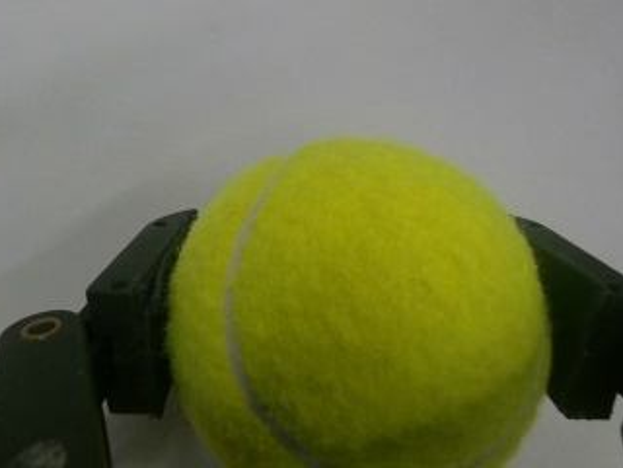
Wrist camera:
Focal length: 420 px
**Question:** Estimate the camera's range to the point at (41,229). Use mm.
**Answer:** around 105 mm

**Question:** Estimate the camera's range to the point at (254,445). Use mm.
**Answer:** around 63 mm

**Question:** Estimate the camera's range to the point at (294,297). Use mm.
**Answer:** around 63 mm

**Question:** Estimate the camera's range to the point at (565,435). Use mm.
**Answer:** around 118 mm

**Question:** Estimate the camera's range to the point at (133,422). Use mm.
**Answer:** around 94 mm

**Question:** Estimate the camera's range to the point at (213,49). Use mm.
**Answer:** around 139 mm

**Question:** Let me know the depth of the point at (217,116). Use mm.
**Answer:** around 130 mm

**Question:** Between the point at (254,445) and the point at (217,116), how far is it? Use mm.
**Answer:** around 98 mm

